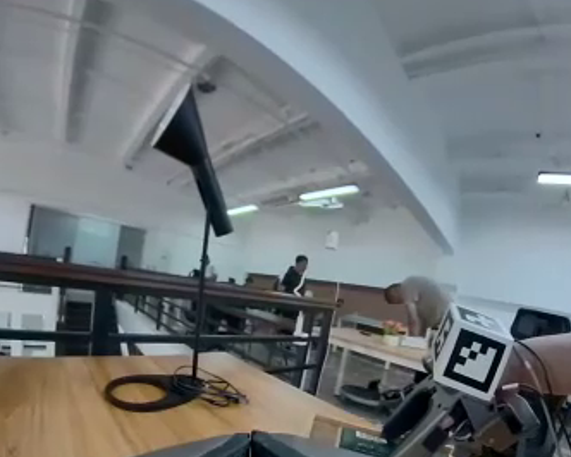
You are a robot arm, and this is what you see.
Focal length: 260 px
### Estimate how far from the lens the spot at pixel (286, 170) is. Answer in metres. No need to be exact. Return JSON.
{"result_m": 5.1}

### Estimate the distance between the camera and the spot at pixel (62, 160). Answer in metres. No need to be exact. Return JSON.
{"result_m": 4.4}

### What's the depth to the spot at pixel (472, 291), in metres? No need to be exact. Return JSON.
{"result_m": 3.9}

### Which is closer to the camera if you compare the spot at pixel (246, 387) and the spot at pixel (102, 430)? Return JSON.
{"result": "spot at pixel (102, 430)"}

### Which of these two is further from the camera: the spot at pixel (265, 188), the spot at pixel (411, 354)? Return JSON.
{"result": "spot at pixel (265, 188)"}

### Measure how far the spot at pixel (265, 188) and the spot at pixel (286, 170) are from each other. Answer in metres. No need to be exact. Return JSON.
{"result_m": 0.6}

